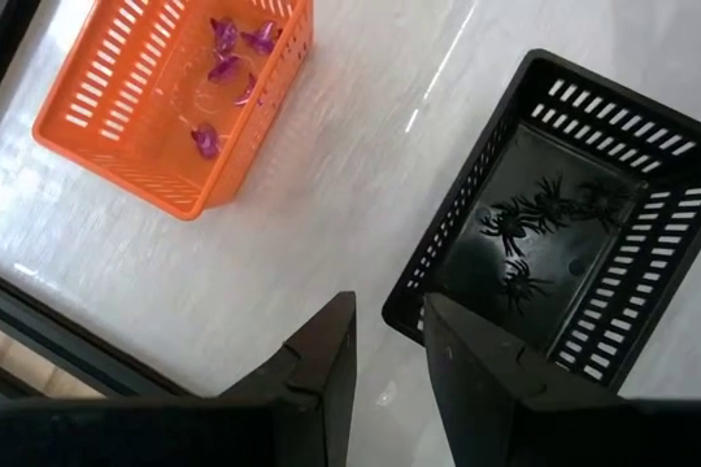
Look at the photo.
<question>Which answer, right or left, is the true side of the gripper where the black spider at 521,287 sits in the camera view?</question>
<answer>right</answer>
<question>If the gripper closed right now aiming at the black spider at 521,287, on which side of the black spider at 521,287, from the camera's view, would the gripper close, left or right?</question>
<answer>left</answer>
